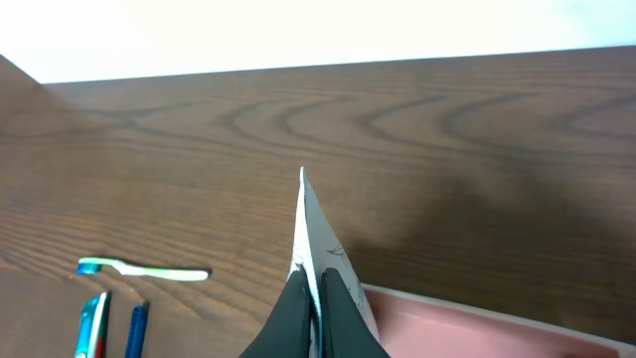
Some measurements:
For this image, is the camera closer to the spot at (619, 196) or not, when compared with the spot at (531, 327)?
no
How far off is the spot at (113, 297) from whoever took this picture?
around 14.3 in
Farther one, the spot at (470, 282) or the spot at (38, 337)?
the spot at (38, 337)
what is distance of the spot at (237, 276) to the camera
around 13.1 in
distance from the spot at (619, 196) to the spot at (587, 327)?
around 4.6 in
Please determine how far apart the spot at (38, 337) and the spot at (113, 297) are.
around 3.9 in
